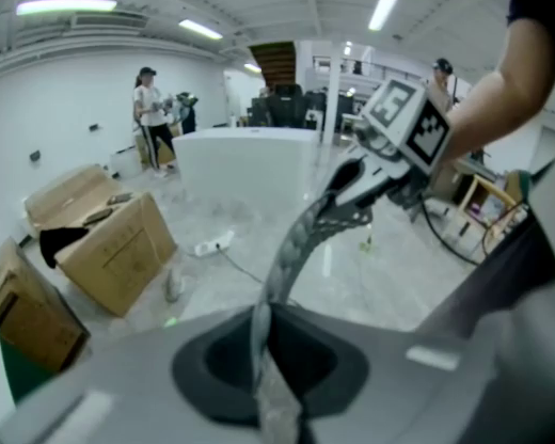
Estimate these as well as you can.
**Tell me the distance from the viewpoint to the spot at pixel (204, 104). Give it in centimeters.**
366.7cm

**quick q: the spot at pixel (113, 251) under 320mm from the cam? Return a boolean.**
false

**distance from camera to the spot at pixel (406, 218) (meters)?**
1.375m

